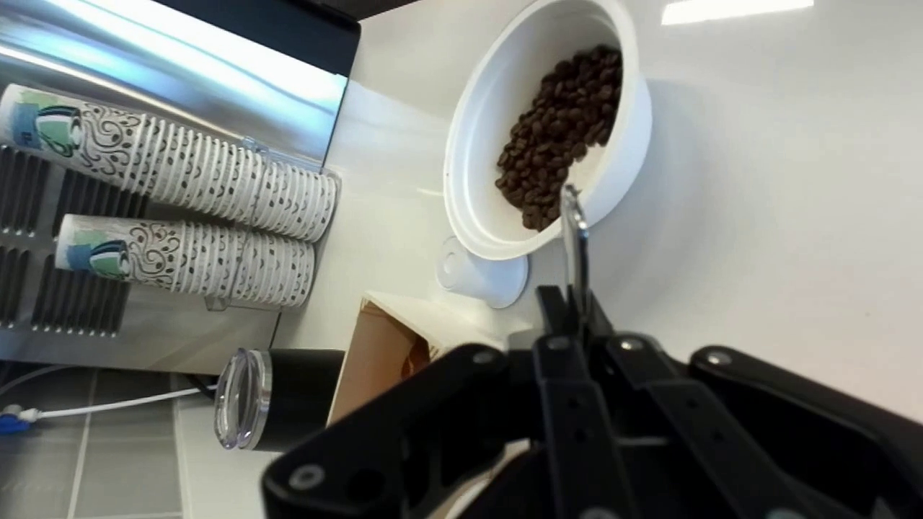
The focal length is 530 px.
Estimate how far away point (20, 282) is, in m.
0.61
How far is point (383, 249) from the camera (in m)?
0.55
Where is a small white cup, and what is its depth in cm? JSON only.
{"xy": [472, 276], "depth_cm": 33.3}
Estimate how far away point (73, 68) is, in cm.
59.1
